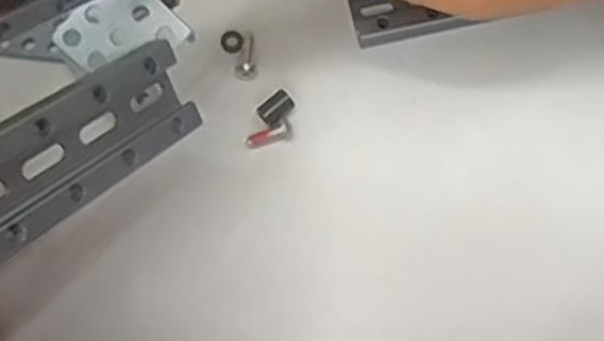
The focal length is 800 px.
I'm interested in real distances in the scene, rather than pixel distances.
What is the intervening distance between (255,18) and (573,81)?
0.334 feet

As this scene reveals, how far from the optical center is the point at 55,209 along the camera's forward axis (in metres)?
0.174

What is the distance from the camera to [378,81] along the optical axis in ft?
0.813

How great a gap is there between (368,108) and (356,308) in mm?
61

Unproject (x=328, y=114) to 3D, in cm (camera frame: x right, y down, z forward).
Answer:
(0.8, -1.7, 24.6)

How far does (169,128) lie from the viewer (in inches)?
7.77

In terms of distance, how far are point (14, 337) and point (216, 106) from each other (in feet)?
0.288

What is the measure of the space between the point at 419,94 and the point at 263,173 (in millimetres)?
54

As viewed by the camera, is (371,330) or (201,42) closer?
(371,330)

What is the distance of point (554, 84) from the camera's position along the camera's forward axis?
245 mm

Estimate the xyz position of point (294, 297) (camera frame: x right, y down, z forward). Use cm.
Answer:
(-0.2, 3.6, 23.1)

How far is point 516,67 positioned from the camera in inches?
9.71

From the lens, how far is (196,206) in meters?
0.239

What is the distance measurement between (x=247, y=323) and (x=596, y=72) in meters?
0.131

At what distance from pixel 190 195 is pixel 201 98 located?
31 mm

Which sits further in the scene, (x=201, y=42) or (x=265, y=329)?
(x=201, y=42)

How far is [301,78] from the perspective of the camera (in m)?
0.249

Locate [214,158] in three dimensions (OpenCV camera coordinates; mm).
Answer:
(-26, -4, 244)

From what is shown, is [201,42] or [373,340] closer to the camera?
[373,340]

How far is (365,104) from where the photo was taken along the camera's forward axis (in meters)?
0.247

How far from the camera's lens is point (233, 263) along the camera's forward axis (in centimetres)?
23.3
